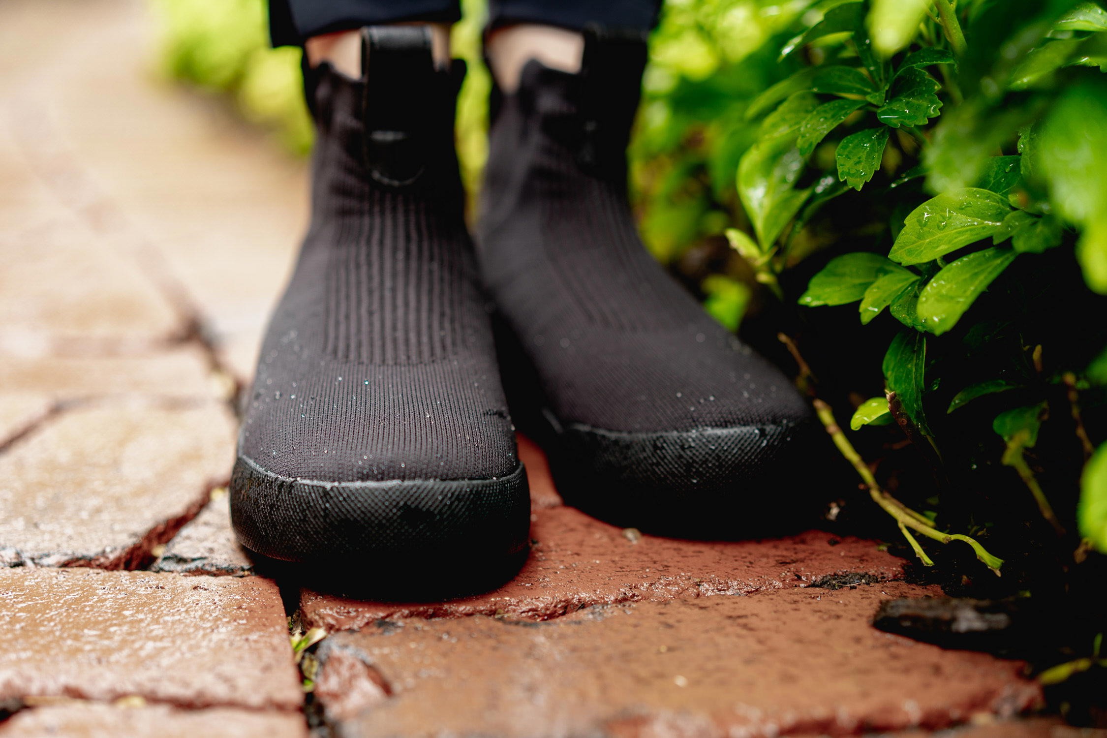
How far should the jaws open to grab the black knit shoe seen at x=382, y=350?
3.4 inches
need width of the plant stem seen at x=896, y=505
0.2 inches
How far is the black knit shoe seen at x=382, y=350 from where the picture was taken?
17.5 inches
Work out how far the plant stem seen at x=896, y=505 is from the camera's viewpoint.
16.3 inches
